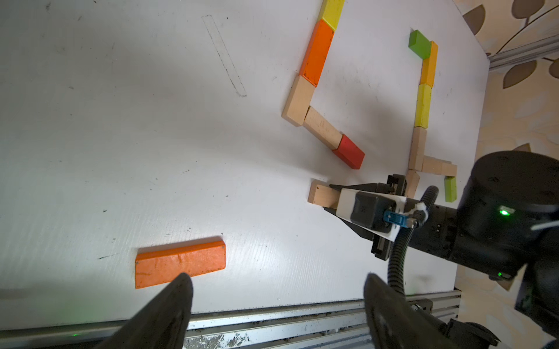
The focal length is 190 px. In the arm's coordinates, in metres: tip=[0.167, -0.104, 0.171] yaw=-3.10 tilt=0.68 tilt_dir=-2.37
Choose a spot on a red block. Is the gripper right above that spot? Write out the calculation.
Red block: pixel (348, 151)
Where the gripper would land: (208, 214)
Offset right in the image ≈ 0.215 m
Offset up in the image ≈ 0.076 m
Image right, in the arm's axes = (cos(yaw), sin(yaw)) = (cos(-3.10), sin(-3.10)) = (-0.999, -0.042)
Image up, in the arm's axes = (-sin(yaw), cos(yaw)) = (0.042, -0.999)
Move = offset right * image right + offset up * image up = 0.215 * (-0.999, -0.042) + 0.076 * (0.042, -0.999) = (-0.212, -0.085) m
New position = tip + move = (0.167, -0.104) + (-0.212, -0.085) = (-0.045, -0.189) m
Distance to move = sqrt((-0.212)^2 + (-0.085)^2) = 0.228 m
Lined up (within 0.02 m)? 0.228 >= 0.02, so no
